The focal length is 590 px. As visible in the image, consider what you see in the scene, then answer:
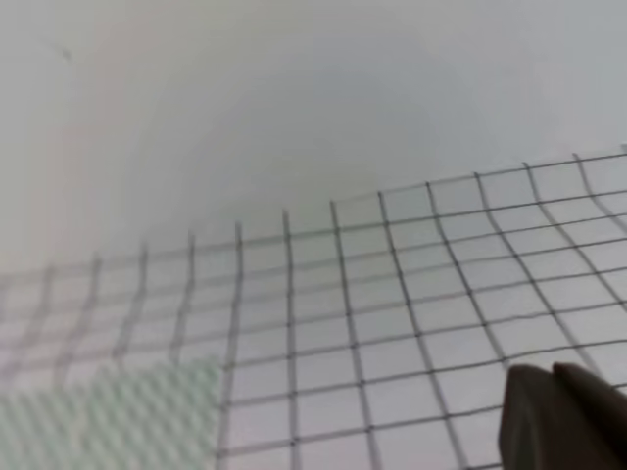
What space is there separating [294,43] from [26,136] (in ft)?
0.699

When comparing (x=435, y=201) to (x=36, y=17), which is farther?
(x=435, y=201)

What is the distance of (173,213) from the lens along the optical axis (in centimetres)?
50.5

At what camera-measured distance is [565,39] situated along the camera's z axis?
450 millimetres

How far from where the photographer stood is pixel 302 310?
0.436 m

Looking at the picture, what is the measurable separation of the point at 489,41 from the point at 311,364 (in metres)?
0.271

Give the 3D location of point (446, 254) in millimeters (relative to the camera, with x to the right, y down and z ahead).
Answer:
(113, 1, 469)

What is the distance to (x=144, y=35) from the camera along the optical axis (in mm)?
421

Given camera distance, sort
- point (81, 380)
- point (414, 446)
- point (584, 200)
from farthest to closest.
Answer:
point (584, 200) → point (81, 380) → point (414, 446)

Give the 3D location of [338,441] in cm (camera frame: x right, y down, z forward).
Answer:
(2.0, 10.5, 33.4)

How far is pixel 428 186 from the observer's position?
51.2cm

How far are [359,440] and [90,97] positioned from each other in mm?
309

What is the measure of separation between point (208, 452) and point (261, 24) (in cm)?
28.7

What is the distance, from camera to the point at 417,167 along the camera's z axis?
1.654ft

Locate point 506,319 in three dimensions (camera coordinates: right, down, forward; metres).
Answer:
(0.135, 0.045, 0.397)

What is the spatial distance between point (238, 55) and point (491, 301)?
251 mm

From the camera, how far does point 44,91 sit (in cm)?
43.7

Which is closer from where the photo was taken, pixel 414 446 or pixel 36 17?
pixel 414 446

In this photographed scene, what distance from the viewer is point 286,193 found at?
0.505 metres

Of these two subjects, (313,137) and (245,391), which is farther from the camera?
(313,137)

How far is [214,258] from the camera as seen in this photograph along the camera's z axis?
1.691ft

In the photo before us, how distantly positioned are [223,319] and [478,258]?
0.653ft

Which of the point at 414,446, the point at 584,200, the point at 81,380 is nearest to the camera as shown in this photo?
the point at 414,446
